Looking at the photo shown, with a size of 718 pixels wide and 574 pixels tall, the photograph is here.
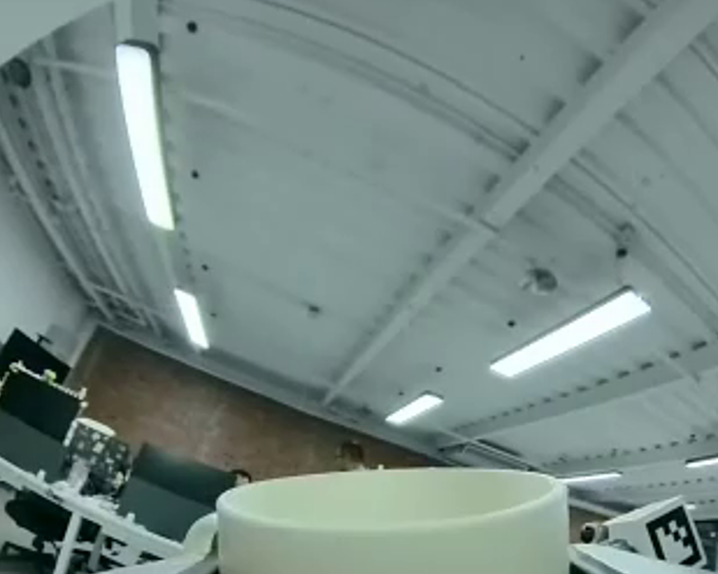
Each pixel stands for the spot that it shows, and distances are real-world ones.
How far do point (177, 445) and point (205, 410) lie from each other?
0.611m

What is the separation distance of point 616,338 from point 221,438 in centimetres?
471.0

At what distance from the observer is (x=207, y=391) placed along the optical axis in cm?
458.4

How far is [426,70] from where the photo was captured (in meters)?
1.486

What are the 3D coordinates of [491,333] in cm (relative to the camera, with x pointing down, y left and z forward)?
(35.8, -110.2, 279.7)

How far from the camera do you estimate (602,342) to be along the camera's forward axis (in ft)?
7.822

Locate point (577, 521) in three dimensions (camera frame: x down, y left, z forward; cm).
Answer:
(368.7, -364.2, 428.4)

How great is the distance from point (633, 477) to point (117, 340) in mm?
8168

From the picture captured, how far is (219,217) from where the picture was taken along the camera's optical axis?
2.690 metres

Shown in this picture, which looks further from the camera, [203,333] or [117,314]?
[117,314]

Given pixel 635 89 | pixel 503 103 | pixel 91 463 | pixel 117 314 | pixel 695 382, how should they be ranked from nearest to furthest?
1. pixel 635 89
2. pixel 503 103
3. pixel 91 463
4. pixel 695 382
5. pixel 117 314

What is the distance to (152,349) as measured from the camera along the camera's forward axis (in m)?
4.620

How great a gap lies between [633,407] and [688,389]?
67.2cm

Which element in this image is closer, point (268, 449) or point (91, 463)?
point (91, 463)

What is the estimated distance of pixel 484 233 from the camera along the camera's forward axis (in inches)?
68.90

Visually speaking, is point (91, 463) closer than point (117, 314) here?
Yes

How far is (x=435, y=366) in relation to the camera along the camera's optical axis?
11.653 feet

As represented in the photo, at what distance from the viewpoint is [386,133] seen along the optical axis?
1.790 meters

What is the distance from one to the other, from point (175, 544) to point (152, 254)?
2821mm

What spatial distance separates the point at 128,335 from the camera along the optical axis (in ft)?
15.182

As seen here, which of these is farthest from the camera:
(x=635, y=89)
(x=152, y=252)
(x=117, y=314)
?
(x=117, y=314)

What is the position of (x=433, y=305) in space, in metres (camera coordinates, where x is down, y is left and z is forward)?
(0.136, -0.587, 2.761)

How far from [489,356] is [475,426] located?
6.093 ft
